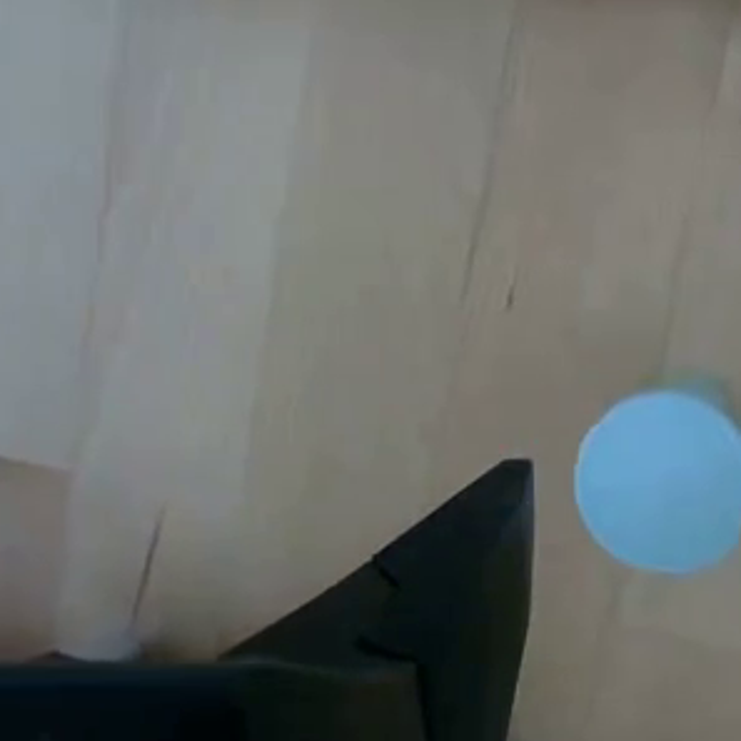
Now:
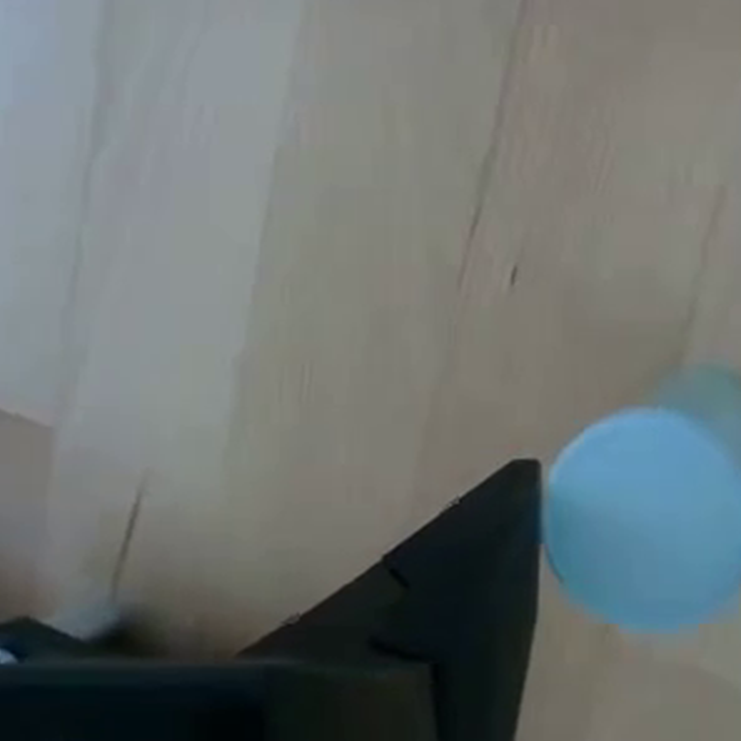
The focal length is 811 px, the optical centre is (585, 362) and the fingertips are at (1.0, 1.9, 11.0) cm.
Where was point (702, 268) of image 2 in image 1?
[675, 284]
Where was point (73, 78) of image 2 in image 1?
[84, 149]
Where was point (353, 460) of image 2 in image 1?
[363, 476]
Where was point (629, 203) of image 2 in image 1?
[609, 233]
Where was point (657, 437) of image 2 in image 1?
[669, 413]
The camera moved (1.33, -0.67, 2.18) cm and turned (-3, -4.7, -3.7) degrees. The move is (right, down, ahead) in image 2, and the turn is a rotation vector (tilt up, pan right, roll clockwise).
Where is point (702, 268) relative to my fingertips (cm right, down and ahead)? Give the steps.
Match in image 1: (675, 284)
Lens distortion: small
With the camera's turn undone = (675, 284) rotated by (3, 4.7, 3.7) degrees = (750, 248)
Disparity in x = 750 − 702 = 48 px
Pixels from centre = 750 − 585 = 165 px
Depth = (focal length × move right − pixels from centre × move ahead) / disparity = (811 × 1.33 − 165 × 2.18) / 48 = (1078.63 − 359.7) / 48 = 718.93 / 48 = 15.0 cm
Right of the camera = (x − centre x) × depth / focal length = (702 − 585) × 15.0 / 811 = 2.2 cm
Down from the camera = (y − centre y) × depth / focal length = (268 − 362) × 15.0 / 811 = -1.7 cm
Offset = (right, down, depth) − fingertips = (2.2, -1.7, 15.0) − (1.0, 1.9, 11.0) = (1.2, -3.6, 4.0) cm
Between the fingers? no
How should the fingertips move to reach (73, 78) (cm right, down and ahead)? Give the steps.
Match in image 1: (84, 149)
Lens distortion: small
With the camera's turn undone = (84, 149) rotated by (3, 4.7, 3.7) degrees = (180, 85)
Disparity in x = 180 − 73 = 107 px
Pixels from centre = 180 − 585 = -405 px
Depth = (focal length × move right − pixels from centre × move ahead) / disparity = (811 × 1.33 − (-405) × 2.18) / 107 = (1078.63 − (-882.9)) / 107 = 1961.53 / 107 = 18.3 cm
Right of the camera ≈ -11.7 cm
Down from the camera ≈ -6.5 cm
Offset = (right, down, depth) − fingertips = (-11.7, -6.5, 18.3) − (1.0, 1.9, 11.0) = (-12.7, -8.4, 7.3) cm
Between the fingers? no
